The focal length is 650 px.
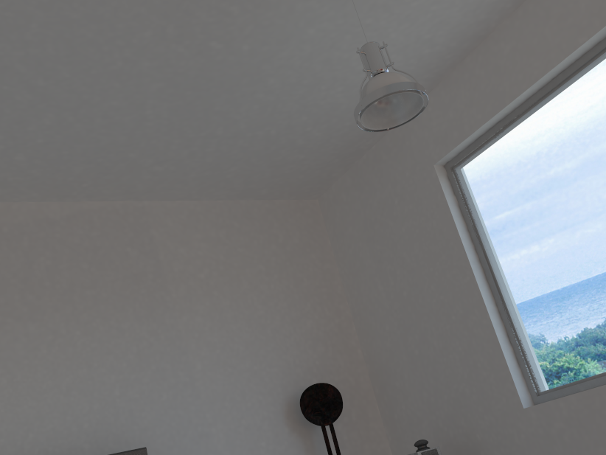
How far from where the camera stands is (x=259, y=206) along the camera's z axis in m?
5.84

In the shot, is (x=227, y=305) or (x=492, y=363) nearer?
(x=492, y=363)

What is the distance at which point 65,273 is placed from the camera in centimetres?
473

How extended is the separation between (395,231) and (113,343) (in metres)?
2.33

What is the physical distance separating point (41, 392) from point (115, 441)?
23.3 inches

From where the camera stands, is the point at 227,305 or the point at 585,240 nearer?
the point at 585,240

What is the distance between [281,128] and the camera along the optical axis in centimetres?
481

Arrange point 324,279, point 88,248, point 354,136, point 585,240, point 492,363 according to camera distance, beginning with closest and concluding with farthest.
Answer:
point 585,240
point 492,363
point 88,248
point 354,136
point 324,279

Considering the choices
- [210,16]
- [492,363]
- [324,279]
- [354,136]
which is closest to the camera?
[210,16]

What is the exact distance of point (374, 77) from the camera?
10.9 feet

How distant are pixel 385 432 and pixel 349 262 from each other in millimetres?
1460

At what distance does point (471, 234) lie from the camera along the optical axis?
4.71 m

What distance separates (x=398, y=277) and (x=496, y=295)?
36.0 inches

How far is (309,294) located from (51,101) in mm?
2752

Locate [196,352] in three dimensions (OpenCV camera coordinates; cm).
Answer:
(-81, 95, 495)

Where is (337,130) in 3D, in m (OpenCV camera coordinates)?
(0.26, -0.75, 5.05)

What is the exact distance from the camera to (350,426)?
5.31m

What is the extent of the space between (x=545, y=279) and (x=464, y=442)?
1.34 meters

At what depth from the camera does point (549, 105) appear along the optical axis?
13.7 feet

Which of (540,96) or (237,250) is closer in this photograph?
(540,96)

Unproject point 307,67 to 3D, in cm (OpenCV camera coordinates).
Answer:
(3, -102, 419)

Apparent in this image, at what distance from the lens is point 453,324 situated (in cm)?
475

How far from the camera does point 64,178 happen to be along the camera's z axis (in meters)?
4.65
